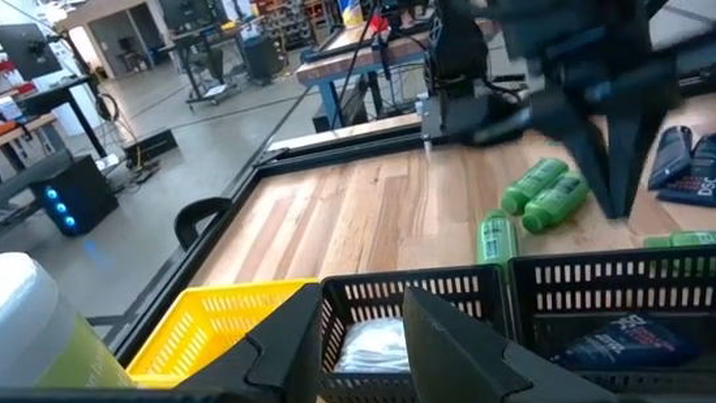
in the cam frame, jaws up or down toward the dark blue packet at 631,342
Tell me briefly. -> The answer is down.
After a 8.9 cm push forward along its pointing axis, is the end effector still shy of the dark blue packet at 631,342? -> yes
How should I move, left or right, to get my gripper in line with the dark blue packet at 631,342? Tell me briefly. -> Right, that's it.
